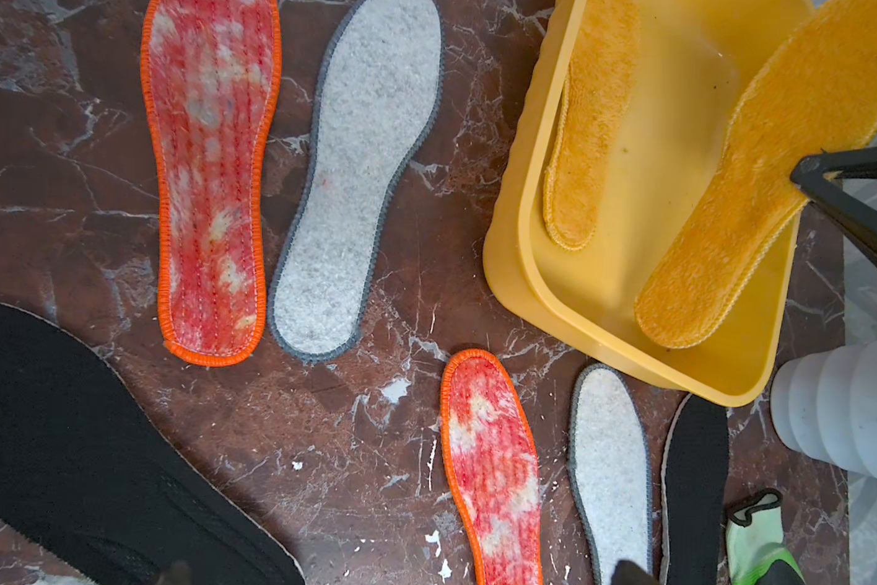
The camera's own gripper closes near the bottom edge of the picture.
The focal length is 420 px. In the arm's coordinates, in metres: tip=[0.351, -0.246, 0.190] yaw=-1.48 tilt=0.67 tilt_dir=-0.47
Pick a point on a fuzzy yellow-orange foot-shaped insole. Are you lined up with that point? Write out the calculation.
Fuzzy yellow-orange foot-shaped insole: at (814, 105)
Where the gripper would land, going straight down: (292, 461)
Gap right in the picture ≈ 0.320 m
Gap up in the picture ≈ 0.216 m
Picture right, in the arm's axes = (cos(yaw), sin(yaw)) = (cos(-1.48), sin(-1.48)) = (0.091, -0.996)
Picture up, in the arm's axes = (-sin(yaw), cos(yaw)) = (0.996, 0.091)
Move = gap right × picture right + gap up × picture up = 0.320 × (0.091, -0.996) + 0.216 × (0.996, 0.091) = (0.244, -0.299) m
New position = tip + move = (0.351, -0.246) + (0.244, -0.299) = (0.595, -0.545) m
Length of the move = √(0.244² + (-0.299)²) = 0.386 m
Lined up (within 0.02 m)? 0.386 ≥ 0.02, so no
